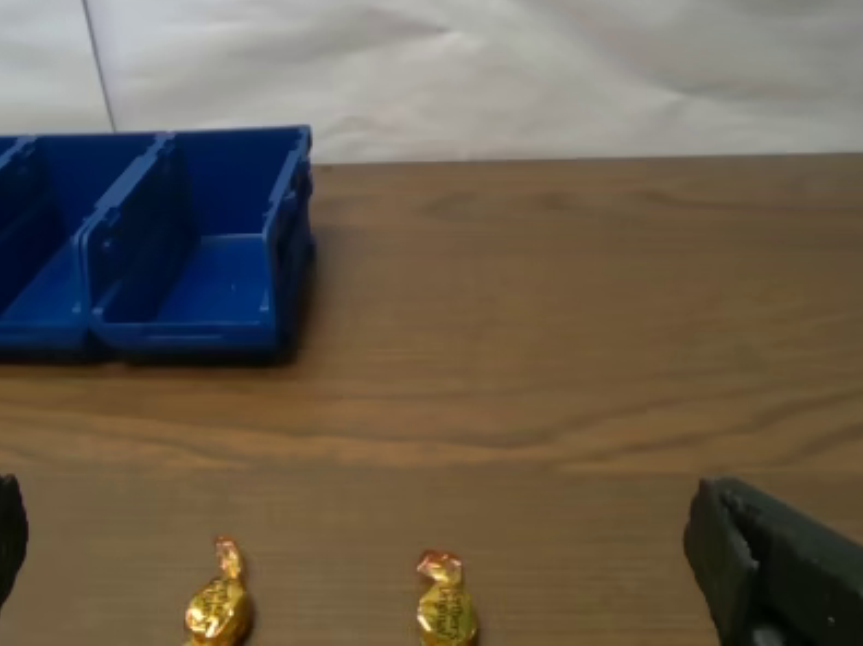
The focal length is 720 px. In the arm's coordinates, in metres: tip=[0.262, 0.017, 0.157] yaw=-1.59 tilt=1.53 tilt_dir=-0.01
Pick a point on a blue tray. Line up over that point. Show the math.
Blue tray: pixel (18, 286)
Where the gripper would land: below the image
Gap right in the image ≈ -0.239 m
Gap up in the image ≈ 0.309 m
Image right, in the arm's axes = (cos(yaw), sin(yaw)) = (cos(-1.59), sin(-1.59)) = (-0.019, -1.000)
Image up, in the arm's axes = (-sin(yaw), cos(yaw)) = (1.000, -0.019)
Move = gap right × image right + gap up × image up = -0.239 × (-0.019, -1.000) + 0.309 × (1.000, -0.019) = (0.314, 0.233) m
Goal = tip + move = (0.262, 0.017) + (0.314, 0.233) = (0.576, 0.250) m
Length of the move = √(0.314² + 0.233²) = 0.391 m
Lined up before the move (within 0.02 m)? 0.391 ≥ 0.02, so no
